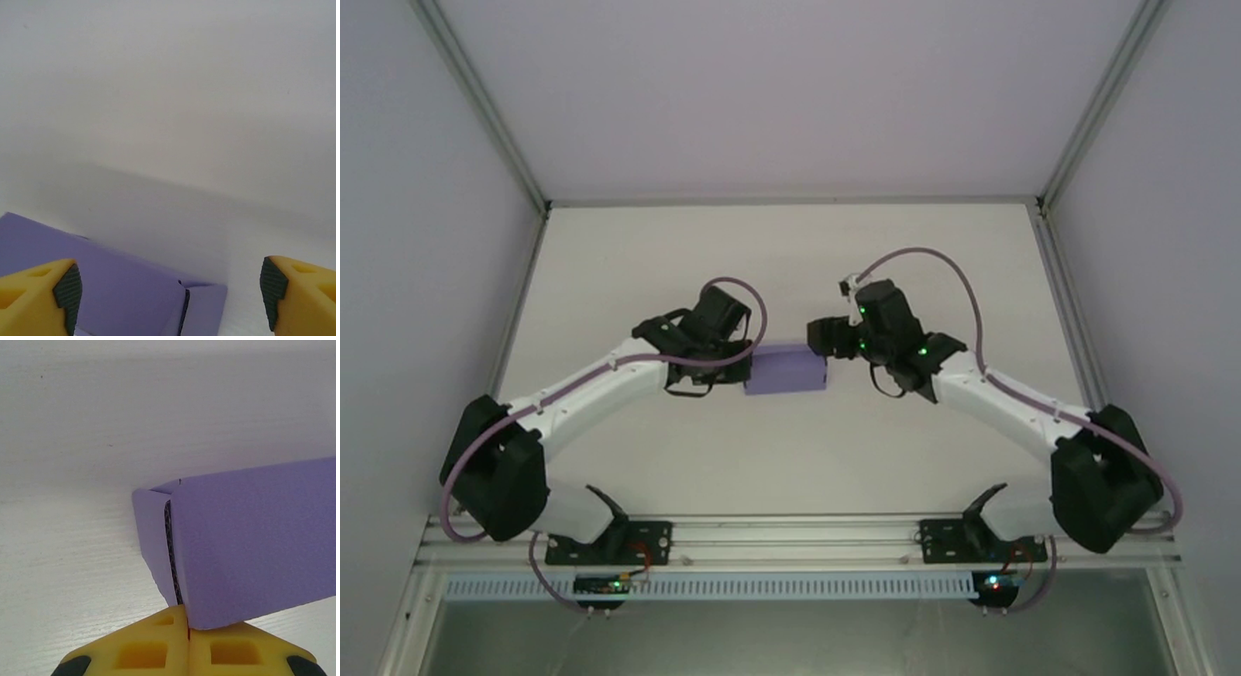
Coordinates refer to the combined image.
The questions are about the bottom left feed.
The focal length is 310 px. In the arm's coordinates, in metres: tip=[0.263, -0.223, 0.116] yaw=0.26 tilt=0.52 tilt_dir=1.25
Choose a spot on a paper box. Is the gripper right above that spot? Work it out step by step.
Paper box: at (298, 538)
Where the gripper would land: (133, 560)
Gap right in the picture ≈ 0.028 m
Gap up in the picture ≈ 0.026 m
Picture right, in the arm's axes = (cos(yaw), sin(yaw)) = (cos(0.26), sin(0.26)) = (0.966, 0.257)
Picture up, in the arm's axes = (-sin(yaw), cos(yaw)) = (-0.257, 0.966)
Move = gap right × picture right + gap up × picture up = 0.028 × (0.966, 0.257) + 0.026 × (-0.257, 0.966) = (0.020, 0.032) m
New position = tip + move = (0.263, -0.223) + (0.020, 0.032) = (0.283, -0.191) m
Distance to move = √(0.020² + 0.032²) = 0.038 m
Lined up (within 0.02 m)? 0.038 ≥ 0.02, so no
